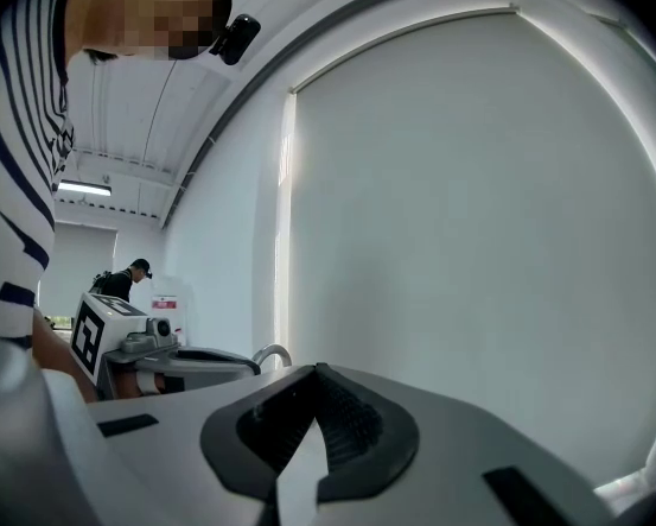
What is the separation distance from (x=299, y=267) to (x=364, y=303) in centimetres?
29.7

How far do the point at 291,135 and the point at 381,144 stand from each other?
1.837 feet

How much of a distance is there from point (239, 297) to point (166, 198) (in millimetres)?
2809

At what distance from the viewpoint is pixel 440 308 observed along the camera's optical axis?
408mm

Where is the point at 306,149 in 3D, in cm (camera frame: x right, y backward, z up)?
(-9.6, -78.1, 54.6)

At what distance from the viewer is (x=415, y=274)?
0.46m

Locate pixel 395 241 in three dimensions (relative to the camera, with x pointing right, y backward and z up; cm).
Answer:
(19.5, -50.2, 6.2)

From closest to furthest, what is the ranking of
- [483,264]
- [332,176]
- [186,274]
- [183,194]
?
[483,264] → [332,176] → [186,274] → [183,194]

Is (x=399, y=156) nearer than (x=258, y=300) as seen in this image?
Yes

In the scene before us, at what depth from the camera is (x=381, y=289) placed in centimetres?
50.6

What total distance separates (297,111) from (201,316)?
1378 millimetres

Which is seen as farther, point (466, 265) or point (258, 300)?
point (258, 300)

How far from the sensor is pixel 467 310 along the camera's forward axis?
0.37 meters

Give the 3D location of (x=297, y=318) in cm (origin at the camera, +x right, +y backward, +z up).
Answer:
(-11.9, -66.6, -21.6)

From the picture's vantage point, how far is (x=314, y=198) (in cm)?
70.1

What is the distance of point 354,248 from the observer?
575mm

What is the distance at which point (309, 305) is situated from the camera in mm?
643

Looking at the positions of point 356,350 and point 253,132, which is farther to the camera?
point 253,132

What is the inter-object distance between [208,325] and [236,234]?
0.56 meters

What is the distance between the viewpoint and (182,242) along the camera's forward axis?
1526 mm

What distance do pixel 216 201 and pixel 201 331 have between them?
32.58 inches

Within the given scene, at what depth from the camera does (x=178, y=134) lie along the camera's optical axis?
4.190 ft

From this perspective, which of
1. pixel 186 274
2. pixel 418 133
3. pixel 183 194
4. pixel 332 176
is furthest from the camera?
pixel 183 194
